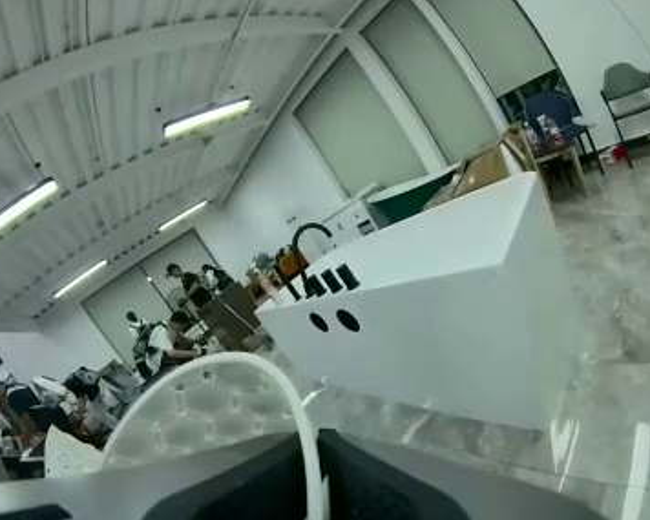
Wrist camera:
From this vantage point, how far off is the spot at pixel <114, 234>? -> 461 centimeters
how about the spot at pixel <349, 325>, is it farther than 50 centimeters from the camera
Write 1 for yes and 0 for no. -> 1
I wonder if the spot at pixel <336, 192> is further away from the camera than the spot at pixel <300, 325>. Write 1 for yes and 0 for no. -> 1
So how far away from us is the spot at pixel <404, 309> in this picture? -> 76 centimeters
